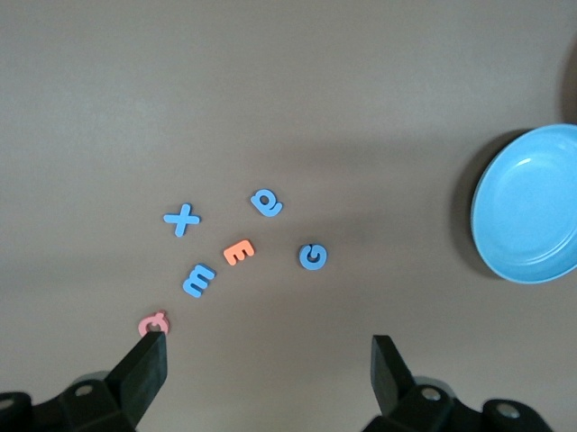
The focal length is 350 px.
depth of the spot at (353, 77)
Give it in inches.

15.0 in

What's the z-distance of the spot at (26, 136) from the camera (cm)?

34.9 cm

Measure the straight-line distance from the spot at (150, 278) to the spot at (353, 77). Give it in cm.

32.2 cm

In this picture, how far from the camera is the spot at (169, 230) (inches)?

15.4 in

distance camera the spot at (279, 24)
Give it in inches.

14.1 in

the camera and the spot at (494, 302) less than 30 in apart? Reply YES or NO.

YES

